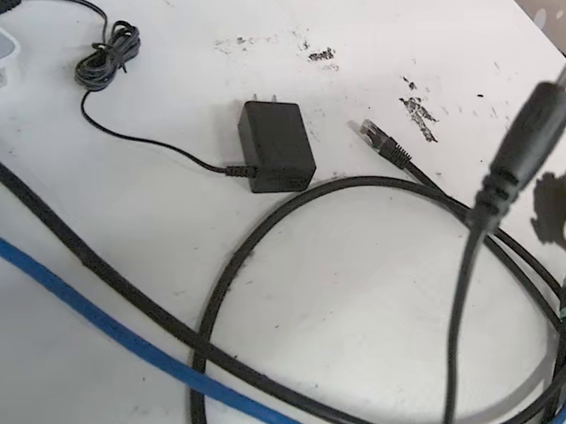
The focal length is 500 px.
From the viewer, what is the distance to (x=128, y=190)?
0.307m

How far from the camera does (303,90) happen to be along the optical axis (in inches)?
15.15

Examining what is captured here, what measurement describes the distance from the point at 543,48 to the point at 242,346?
0.482 metres

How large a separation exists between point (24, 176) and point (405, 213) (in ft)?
0.695

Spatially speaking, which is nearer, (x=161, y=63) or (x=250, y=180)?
(x=250, y=180)

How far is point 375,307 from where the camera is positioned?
0.302 metres

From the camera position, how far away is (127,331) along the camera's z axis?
249 mm

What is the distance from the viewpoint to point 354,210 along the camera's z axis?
13.26 inches

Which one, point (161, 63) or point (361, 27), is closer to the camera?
point (161, 63)

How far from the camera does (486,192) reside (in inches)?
3.17

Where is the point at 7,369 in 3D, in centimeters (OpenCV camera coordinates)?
(-10.3, 5.8, 25.1)

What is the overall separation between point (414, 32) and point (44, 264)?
35.2 centimetres

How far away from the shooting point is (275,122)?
0.325 m

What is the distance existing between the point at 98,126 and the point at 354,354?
0.185 metres

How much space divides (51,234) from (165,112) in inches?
3.71

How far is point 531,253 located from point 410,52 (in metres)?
0.212

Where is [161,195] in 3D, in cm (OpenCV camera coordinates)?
(-6.1, -1.0, 31.0)

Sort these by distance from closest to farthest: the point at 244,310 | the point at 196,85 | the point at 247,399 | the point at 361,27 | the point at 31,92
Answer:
the point at 247,399 → the point at 244,310 → the point at 31,92 → the point at 196,85 → the point at 361,27

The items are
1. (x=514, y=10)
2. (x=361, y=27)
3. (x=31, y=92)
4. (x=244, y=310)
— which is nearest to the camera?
(x=244, y=310)

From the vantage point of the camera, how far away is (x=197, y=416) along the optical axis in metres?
0.249

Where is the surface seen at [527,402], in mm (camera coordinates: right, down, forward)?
(149, 111, 292)

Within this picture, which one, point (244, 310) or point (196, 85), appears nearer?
point (244, 310)

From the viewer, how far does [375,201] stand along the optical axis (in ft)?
1.134
